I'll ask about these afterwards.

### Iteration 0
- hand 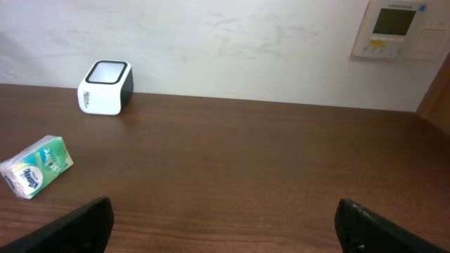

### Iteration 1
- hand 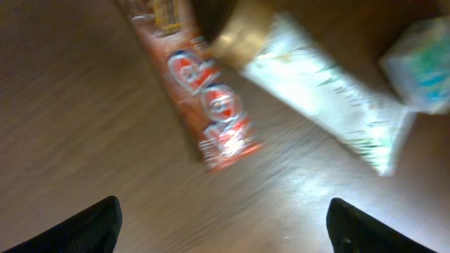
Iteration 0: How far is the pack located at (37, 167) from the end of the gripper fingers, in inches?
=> 12.2 inches
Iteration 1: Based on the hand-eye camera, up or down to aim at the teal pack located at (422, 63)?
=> up
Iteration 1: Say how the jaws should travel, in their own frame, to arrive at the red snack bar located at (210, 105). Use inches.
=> left: 0.4 inches, then up: 0.4 inches, then forward: 3.9 inches
